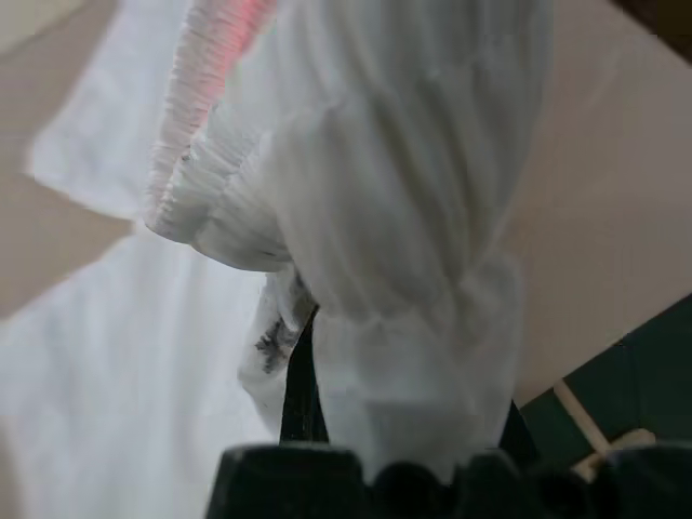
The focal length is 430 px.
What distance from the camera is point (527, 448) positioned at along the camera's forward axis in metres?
0.08

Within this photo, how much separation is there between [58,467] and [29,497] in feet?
0.07

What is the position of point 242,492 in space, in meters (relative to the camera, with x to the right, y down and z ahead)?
(-0.012, 0.028, 0.051)

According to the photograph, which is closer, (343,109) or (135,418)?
(343,109)

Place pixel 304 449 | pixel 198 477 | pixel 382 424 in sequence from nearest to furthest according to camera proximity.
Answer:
pixel 304 449 → pixel 382 424 → pixel 198 477

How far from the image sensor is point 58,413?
0.24 metres

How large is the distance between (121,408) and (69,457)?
3.7 cm

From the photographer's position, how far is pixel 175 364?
23.8 cm

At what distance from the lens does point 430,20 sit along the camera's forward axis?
0.10 m

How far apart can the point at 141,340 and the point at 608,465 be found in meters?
0.25

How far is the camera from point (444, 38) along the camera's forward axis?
0.11 m

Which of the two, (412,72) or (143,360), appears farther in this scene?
(143,360)

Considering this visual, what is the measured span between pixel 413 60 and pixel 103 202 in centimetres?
25.8

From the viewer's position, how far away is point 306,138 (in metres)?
0.11

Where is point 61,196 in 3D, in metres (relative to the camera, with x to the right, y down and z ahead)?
(-0.200, -0.044, 0.298)

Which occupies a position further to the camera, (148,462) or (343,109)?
(148,462)

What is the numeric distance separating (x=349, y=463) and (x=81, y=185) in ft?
1.04

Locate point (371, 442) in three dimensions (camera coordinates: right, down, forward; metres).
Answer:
(0.005, 0.035, 0.081)

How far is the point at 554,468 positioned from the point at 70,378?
27.0cm

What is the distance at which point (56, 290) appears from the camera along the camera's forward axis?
271 millimetres

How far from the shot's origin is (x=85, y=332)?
0.842 feet

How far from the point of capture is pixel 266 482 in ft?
0.17

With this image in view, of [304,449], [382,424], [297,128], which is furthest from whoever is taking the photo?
[297,128]
